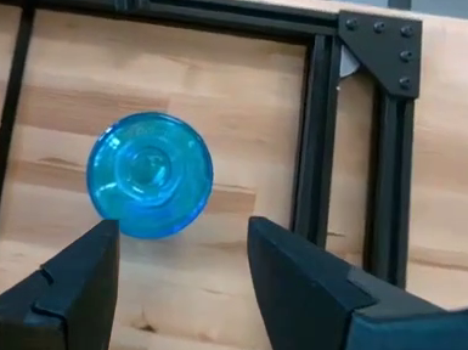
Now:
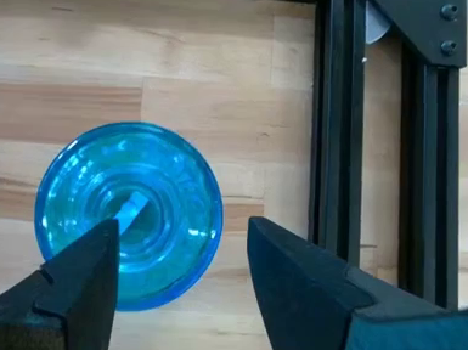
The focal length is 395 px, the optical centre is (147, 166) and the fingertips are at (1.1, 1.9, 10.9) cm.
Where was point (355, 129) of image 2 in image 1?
[328, 140]
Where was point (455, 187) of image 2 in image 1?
[407, 192]
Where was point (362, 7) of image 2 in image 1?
[339, 50]
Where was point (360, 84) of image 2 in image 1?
[333, 106]
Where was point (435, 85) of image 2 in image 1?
[395, 111]
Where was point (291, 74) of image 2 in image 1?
[282, 97]
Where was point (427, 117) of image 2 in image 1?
[386, 134]
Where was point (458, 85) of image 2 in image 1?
[413, 112]
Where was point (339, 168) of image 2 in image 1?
[314, 169]
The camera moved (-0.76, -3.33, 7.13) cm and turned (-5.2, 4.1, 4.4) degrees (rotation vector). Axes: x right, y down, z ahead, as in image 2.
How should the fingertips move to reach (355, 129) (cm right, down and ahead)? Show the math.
Same point in image 1: (328, 140)
Lens distortion: small
Corrected for the turn = (328, 140) rotated by (5.2, -4.1, -4.4) degrees = (293, 92)
Shift in x = 293 - 355 = -62 px
Pixels from centre = 293 - 147 = 146 px
Depth = (focal length · move right - pixels from centre · move ahead) / shift = (395 · (-0.76) - 146 · 7.13) / (-62) = (-300.2 - 1040.98) / (-62) = -1341.18 / (-62) = 21.6 cm
Right of the camera = (x - centre x) · depth / focal length = (355 - 147) · 21.6 / 395 = 11.4 cm
Down from the camera = (y - centre y) · depth / focal length = (129 - 166) · 21.6 / 395 = -2.0 cm
Offset = (right, down, depth) - fingertips = (11.4, -2.0, 21.6) - (1.1, 1.9, 10.9) = (10.3, -3.9, 10.7) cm
Between the fingers? no
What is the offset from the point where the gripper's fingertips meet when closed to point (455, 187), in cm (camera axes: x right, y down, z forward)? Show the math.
Same point in image 1: (407, 192)
Lens distortion: small
Corrected for the turn = (407, 192) rotated by (5.2, -4.1, -4.4) degrees = (368, 138)
Shift in x = 368 - 455 = -87 px
Pixels from centre = 368 - 147 = 221 px
Depth = (focal length · move right - pixels from centre · move ahead) / shift = (395 · (-0.76) - 221 · 7.13) / (-87) = (-300.2 - 1575.73) / (-87) = -1875.93 / (-87) = 21.6 cm
Right of the camera ≈ 17.1 cm
Down from the camera ≈ 1.2 cm
Offset = (right, down, depth) - fingertips = (17.1, 1.2, 21.6) - (1.1, 1.9, 10.9) = (16.0, -0.7, 10.7) cm
Between the fingers? no
